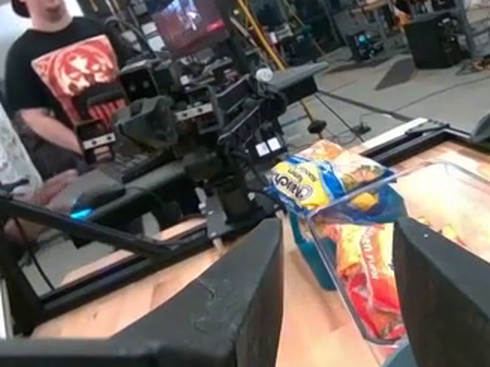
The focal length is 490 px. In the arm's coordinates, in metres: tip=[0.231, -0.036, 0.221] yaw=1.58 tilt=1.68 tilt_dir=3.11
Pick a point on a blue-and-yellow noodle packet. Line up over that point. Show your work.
Blue-and-yellow noodle packet: pixel (325, 171)
Going straight down, the gripper lands: below the picture
Offset right in the picture ≈ -0.019 m
Offset up in the picture ≈ 0.419 m
Picture right, in the arm's axes = (cos(yaw), sin(yaw)) = (cos(1.58), sin(1.58)) = (-0.009, 1.000)
Picture up, in the arm's axes = (-sin(yaw), cos(yaw)) = (-1.000, -0.009)
Move = offset right × picture right + offset up × picture up = -0.019 × (-0.009, 1.000) + 0.419 × (-1.000, -0.009) = (-0.419, -0.023) m
Goal = tip + move = (0.231, -0.036) + (-0.419, -0.023) = (-0.188, -0.059) m
Length of the move = √((-0.419)² + (-0.023)²) = 0.420 m
Lined up before moving (within 0.02 m)? 0.420 ≥ 0.02, so no
